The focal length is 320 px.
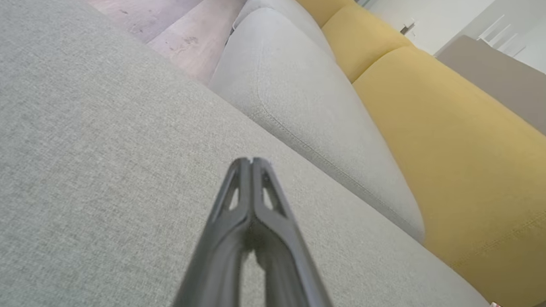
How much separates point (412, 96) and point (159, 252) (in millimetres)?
1231

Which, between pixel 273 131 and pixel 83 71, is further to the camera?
pixel 273 131

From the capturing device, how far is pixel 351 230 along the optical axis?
14.54 inches

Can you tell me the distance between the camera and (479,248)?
0.75m

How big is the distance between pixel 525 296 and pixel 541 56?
1.33m

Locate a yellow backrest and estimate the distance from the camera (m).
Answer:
(453, 154), 0.927 m

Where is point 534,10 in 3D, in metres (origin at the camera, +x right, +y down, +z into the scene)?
(1.338, -0.731, 1.674)

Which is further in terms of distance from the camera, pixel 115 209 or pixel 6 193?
pixel 115 209

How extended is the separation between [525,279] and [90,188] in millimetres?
935

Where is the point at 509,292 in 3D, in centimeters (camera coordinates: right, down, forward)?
(55.5, 32.8, 79.0)

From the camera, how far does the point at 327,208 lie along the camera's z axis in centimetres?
36.9

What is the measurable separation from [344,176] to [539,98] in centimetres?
99.9

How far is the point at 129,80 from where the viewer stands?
0.890 feet

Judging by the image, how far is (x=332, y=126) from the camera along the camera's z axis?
2.311ft

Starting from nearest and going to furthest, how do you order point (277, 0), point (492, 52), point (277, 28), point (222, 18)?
point (277, 28) → point (492, 52) → point (277, 0) → point (222, 18)

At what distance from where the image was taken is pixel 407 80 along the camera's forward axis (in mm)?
1319

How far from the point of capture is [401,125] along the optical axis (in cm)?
117.6

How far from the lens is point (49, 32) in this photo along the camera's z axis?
24.2 cm
